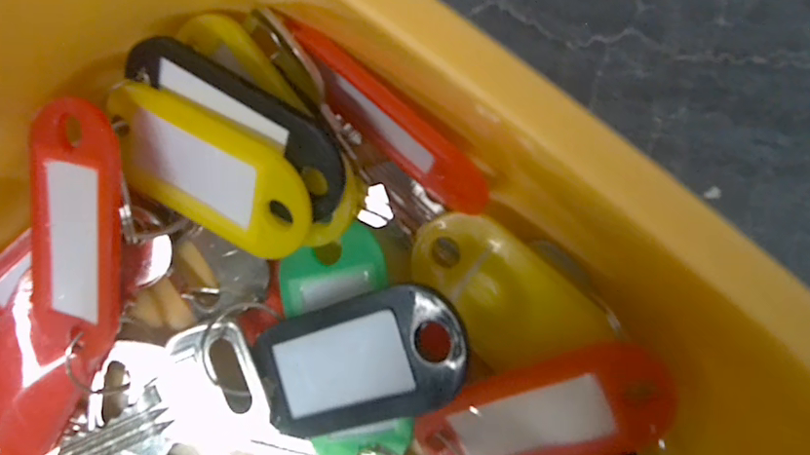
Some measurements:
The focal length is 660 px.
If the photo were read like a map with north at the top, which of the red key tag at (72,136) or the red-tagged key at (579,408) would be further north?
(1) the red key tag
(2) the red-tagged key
1
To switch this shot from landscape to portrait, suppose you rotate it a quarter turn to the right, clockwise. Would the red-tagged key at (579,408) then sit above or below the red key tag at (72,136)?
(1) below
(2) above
1
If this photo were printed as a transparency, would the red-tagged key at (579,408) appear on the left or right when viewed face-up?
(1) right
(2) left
1
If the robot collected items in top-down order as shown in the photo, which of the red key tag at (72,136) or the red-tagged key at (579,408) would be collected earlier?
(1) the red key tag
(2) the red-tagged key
1
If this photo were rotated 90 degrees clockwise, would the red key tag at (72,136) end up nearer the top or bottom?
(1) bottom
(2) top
2
